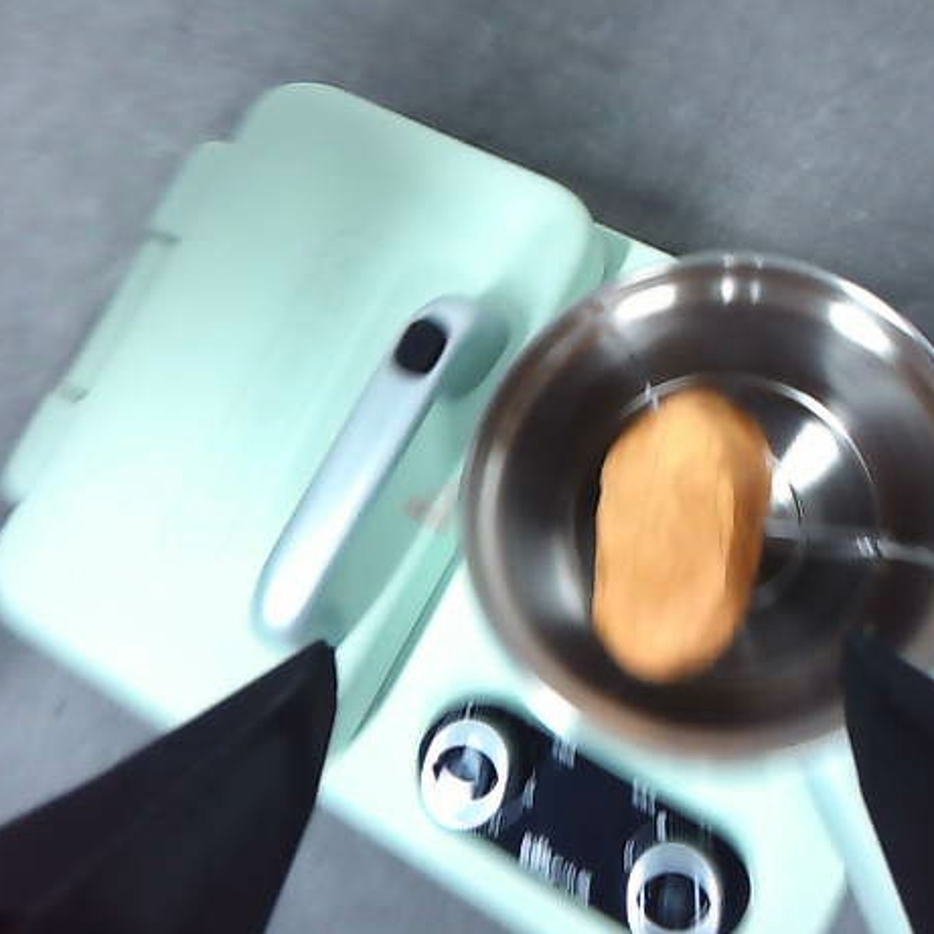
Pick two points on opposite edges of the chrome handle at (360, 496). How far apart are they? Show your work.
Physical span ≈ 13.1 cm
Endpoints: (282, 639), (470, 300)
Span in the image = √((470 - 282)² + (639 - 300)²) = 388 px
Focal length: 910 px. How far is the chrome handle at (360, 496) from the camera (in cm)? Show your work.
Distance from the camera = focal length · physical span / span in the image = 910 · 13.1 / 388 = 30.7 cm
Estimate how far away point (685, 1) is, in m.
0.46
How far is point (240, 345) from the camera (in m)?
0.36
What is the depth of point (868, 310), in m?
0.26
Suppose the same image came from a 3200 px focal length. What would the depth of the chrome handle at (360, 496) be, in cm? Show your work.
Distance from the camera = focal length · physical span / span in the image = 3200 · 13.1 / 388 = 108.0 cm
